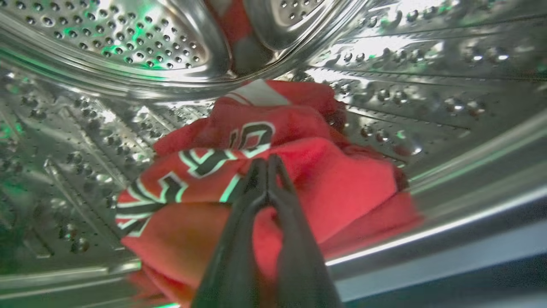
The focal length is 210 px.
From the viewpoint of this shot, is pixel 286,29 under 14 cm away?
No.
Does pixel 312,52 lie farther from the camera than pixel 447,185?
Yes.
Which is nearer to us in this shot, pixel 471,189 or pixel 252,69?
pixel 471,189
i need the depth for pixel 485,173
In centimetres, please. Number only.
10.9
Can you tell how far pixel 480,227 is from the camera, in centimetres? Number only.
9.7
